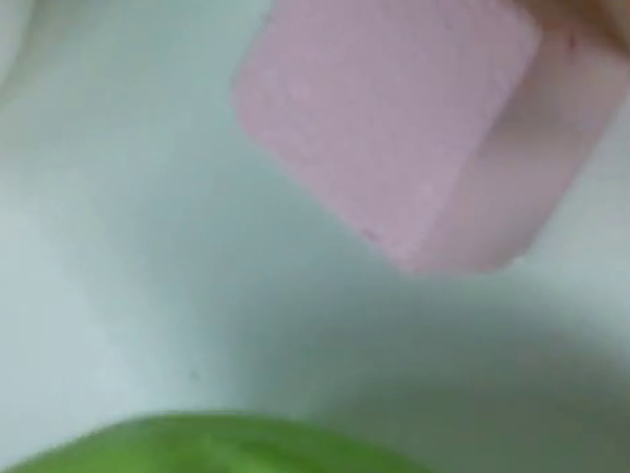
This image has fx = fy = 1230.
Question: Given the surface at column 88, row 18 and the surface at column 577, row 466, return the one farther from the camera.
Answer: The surface at column 88, row 18

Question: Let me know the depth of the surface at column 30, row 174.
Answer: Approximately 238 millimetres

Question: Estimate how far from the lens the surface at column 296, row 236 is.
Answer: Approximately 205 millimetres

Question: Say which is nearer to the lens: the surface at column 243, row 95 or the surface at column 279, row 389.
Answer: The surface at column 243, row 95

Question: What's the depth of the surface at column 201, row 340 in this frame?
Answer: Approximately 216 millimetres

